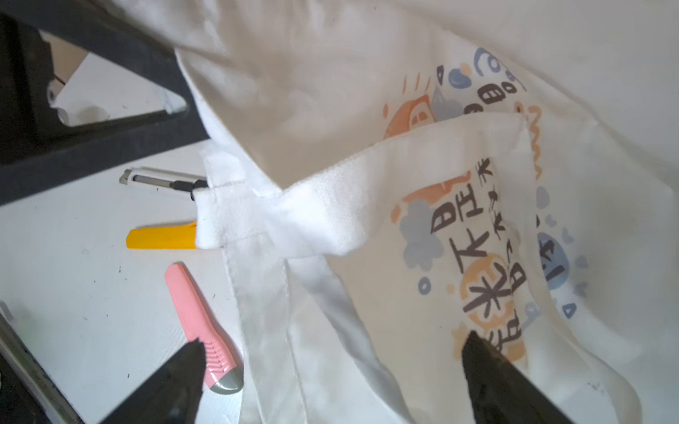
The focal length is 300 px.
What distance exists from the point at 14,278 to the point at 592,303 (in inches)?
27.69

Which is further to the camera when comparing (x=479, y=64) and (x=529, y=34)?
(x=529, y=34)

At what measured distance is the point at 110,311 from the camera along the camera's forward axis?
37.3 cm

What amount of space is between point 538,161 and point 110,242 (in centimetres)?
52.9

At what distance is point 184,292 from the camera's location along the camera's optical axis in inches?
13.83

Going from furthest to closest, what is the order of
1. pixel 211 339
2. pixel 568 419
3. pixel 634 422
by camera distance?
1. pixel 211 339
2. pixel 634 422
3. pixel 568 419

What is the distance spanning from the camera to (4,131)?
0.08 m

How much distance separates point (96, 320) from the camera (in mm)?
374

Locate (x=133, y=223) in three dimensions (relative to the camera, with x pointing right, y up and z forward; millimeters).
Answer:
(-280, -14, 397)

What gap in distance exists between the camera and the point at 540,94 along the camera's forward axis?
0.32 metres

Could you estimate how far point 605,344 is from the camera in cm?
26.3

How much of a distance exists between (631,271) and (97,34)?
0.38 meters

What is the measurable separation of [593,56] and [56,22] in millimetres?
443

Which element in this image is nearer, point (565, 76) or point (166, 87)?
point (166, 87)

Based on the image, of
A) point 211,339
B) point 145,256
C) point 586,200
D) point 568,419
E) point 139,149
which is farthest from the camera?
point 145,256

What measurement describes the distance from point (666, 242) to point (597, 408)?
145 mm

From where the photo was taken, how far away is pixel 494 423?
88 mm

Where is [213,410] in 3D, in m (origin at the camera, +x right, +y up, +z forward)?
(-0.131, -0.190, 0.317)

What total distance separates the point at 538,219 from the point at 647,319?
0.10 meters

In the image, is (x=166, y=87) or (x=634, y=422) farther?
(x=634, y=422)

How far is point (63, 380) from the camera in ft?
1.19

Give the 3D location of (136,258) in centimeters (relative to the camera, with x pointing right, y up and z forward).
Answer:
(-26.5, -5.5, 38.3)

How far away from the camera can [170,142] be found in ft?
0.34
